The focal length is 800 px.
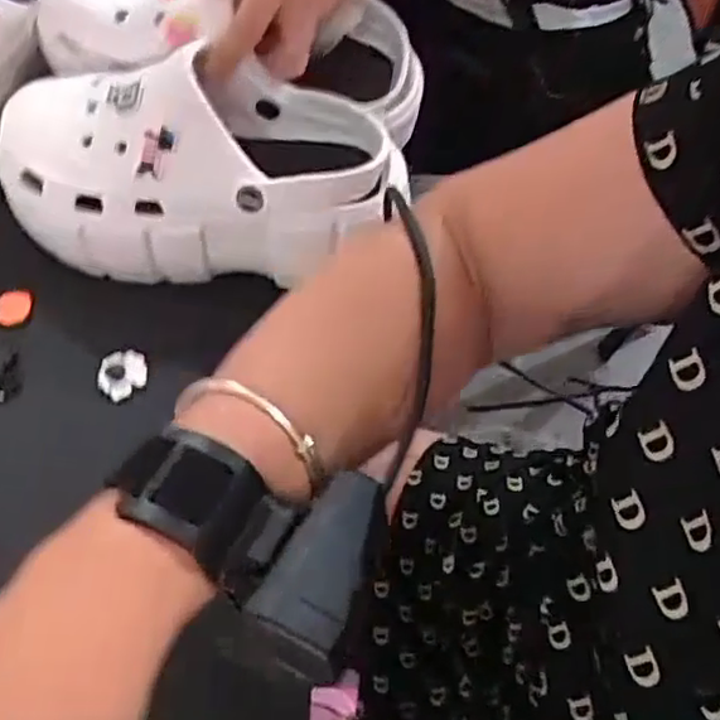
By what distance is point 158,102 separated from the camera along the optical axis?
17.48 inches

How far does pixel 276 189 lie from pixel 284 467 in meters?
0.207

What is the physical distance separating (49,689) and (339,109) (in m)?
0.361

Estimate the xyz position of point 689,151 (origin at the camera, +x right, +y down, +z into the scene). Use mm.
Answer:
(115, -72, 275)

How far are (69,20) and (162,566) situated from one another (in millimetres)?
377

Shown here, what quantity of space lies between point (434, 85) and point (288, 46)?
0.541m

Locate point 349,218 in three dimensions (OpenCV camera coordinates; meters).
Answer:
(-0.006, -0.081, 0.457)

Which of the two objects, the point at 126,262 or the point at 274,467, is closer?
the point at 274,467

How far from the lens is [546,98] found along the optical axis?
3.442 ft

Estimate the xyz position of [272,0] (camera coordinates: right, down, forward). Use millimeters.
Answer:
(-52, -215, 474)

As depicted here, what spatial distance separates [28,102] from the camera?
490 mm

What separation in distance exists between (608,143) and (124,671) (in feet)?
0.869

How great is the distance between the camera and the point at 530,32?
0.939 meters

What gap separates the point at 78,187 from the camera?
1.515ft

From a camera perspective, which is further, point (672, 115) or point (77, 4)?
point (77, 4)

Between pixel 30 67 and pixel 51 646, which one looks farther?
pixel 30 67

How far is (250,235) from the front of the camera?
46.2cm

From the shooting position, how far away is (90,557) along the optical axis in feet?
0.803

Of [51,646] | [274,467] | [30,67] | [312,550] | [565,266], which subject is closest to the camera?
[51,646]

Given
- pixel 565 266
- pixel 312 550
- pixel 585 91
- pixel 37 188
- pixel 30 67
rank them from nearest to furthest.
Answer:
pixel 312 550, pixel 565 266, pixel 37 188, pixel 30 67, pixel 585 91

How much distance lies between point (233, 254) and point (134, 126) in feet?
0.297

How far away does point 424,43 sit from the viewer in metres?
0.925

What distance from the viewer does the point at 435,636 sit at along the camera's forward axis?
572mm
